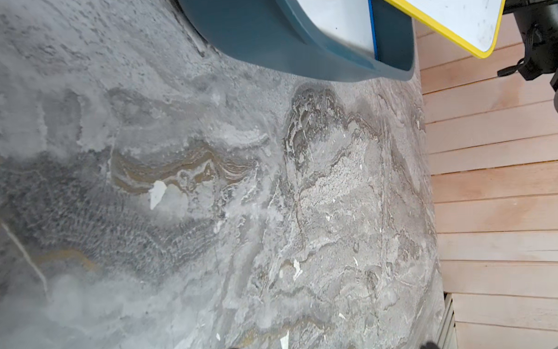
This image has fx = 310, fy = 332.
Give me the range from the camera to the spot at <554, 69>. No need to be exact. Somewhere near 33 centimeters.
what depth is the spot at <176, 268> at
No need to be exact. It's 16 centimeters away.
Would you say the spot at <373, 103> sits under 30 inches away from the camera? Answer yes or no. yes
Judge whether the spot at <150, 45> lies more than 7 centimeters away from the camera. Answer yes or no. yes
